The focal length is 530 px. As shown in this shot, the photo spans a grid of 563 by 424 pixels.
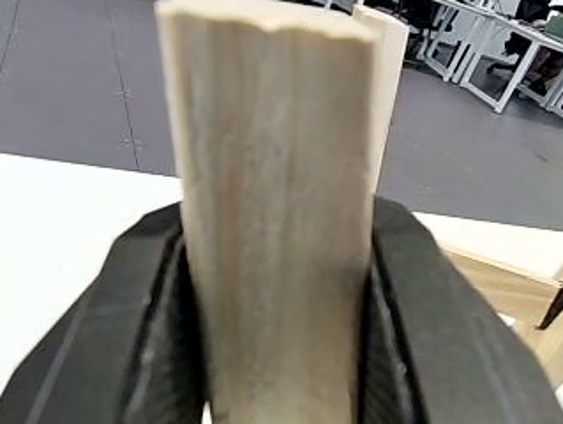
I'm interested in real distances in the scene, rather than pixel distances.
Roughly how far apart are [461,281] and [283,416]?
34 millimetres

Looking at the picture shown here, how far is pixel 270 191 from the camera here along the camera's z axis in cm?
6.3

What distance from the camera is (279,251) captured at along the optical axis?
66 millimetres

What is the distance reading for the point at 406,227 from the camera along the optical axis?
7.6 cm

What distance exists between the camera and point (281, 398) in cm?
7.9

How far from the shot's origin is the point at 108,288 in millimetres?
67

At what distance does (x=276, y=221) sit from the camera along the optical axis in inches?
2.53

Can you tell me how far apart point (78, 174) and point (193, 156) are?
1.463 ft

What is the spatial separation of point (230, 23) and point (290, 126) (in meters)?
0.01

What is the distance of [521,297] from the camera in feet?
0.84

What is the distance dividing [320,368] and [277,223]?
0.97 inches

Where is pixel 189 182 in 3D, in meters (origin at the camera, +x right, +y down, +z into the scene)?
(-0.011, -0.004, 0.065)

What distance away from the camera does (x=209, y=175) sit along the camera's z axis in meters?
0.06

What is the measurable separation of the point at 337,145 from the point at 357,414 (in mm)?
43

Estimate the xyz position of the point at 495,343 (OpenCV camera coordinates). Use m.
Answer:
(0.023, 0.014, 0.058)

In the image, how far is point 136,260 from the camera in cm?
7.0

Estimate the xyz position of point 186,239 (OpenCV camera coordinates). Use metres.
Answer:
(-0.013, 0.004, 0.075)
